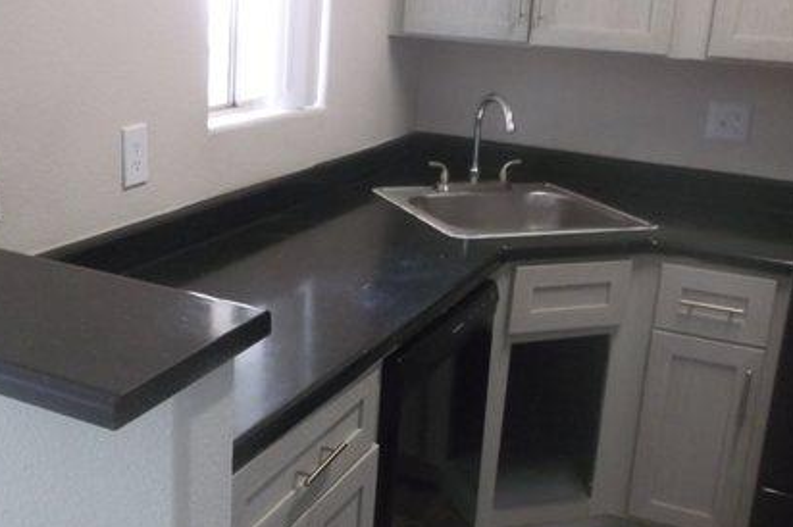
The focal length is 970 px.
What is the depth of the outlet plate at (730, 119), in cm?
263.1
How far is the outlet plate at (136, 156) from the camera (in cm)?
180.7
